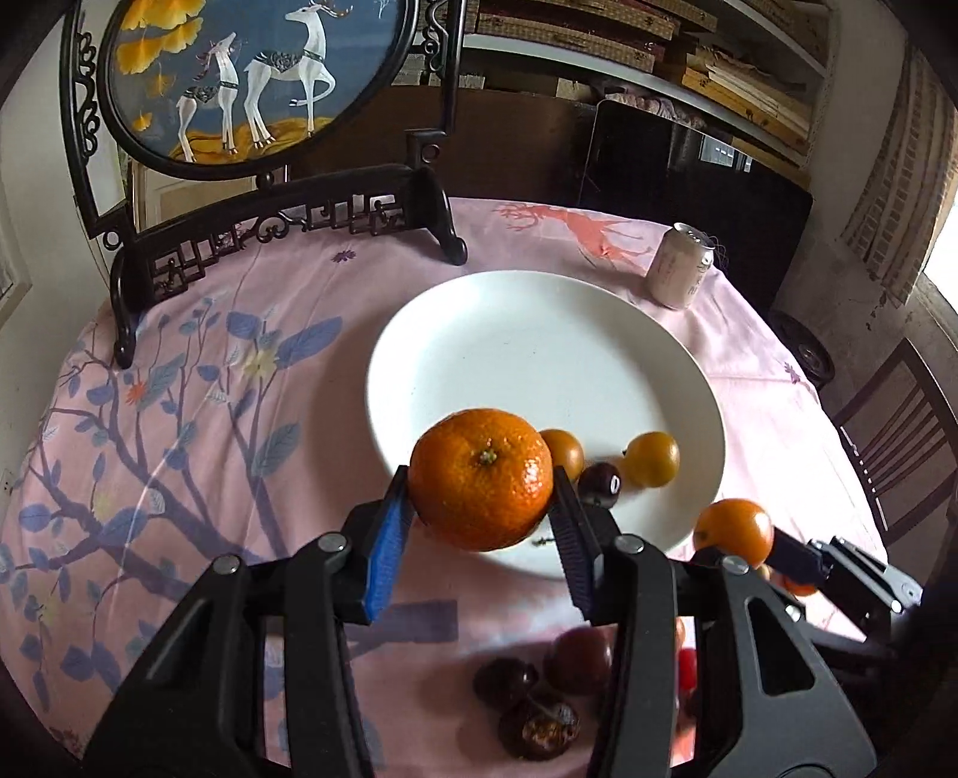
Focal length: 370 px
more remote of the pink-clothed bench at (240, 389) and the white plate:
The white plate
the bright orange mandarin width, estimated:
4.2 cm
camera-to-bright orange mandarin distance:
9.6 cm
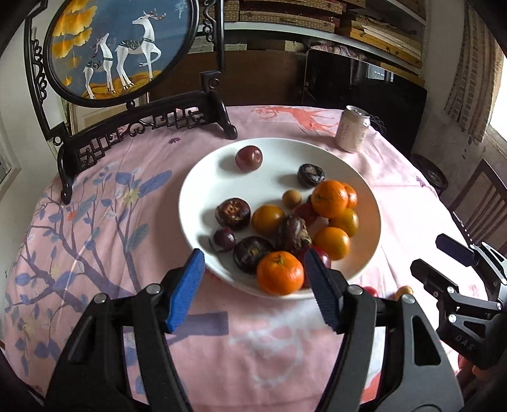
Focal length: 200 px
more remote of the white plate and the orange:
The white plate
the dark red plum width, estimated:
4.1 cm
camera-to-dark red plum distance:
27.8 cm
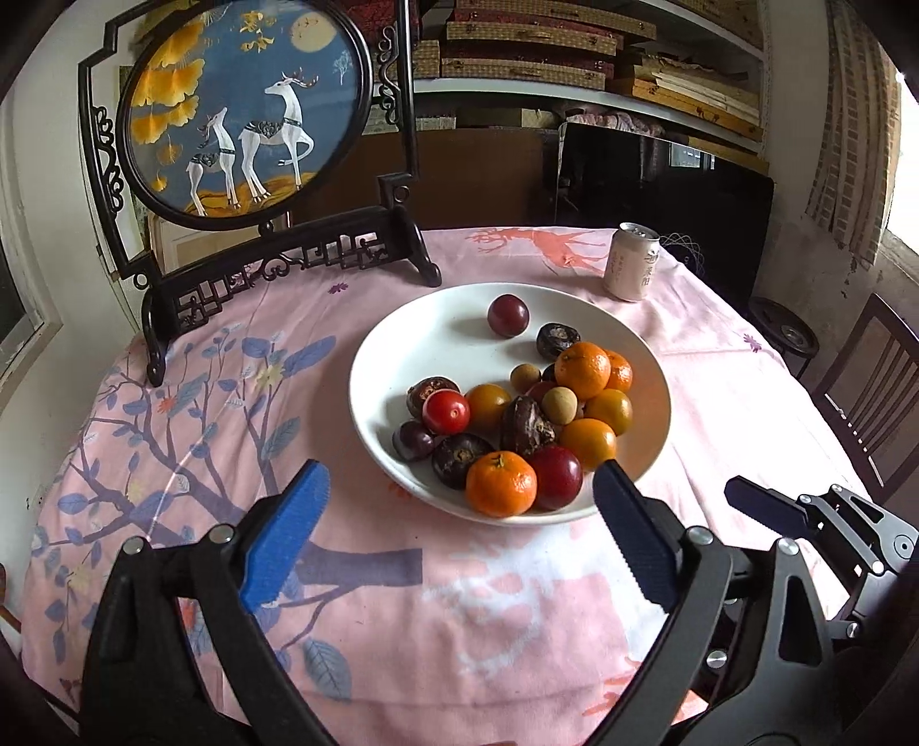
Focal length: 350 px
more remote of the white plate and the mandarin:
The white plate
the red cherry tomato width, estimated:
3.1 cm
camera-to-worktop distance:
16.9 cm
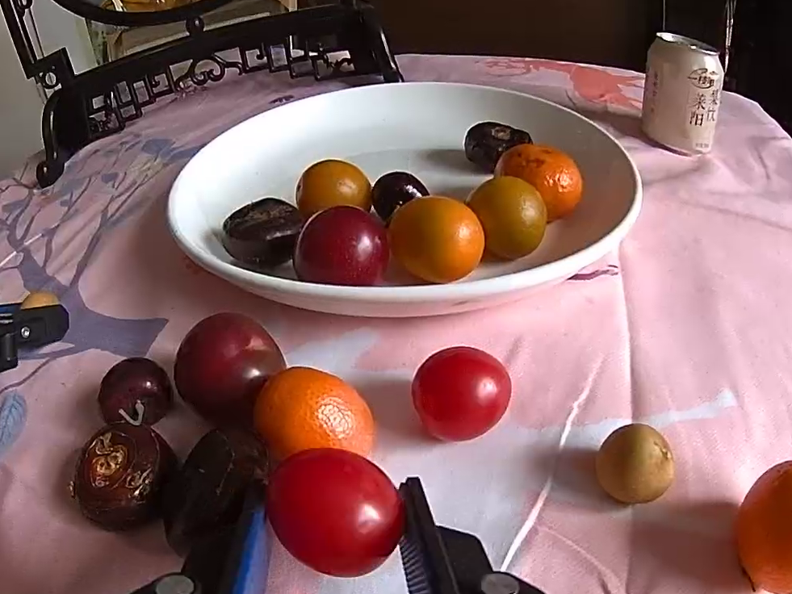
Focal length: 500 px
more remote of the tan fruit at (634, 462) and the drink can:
The drink can
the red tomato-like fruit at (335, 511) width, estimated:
3.2 cm
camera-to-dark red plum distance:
16.1 cm
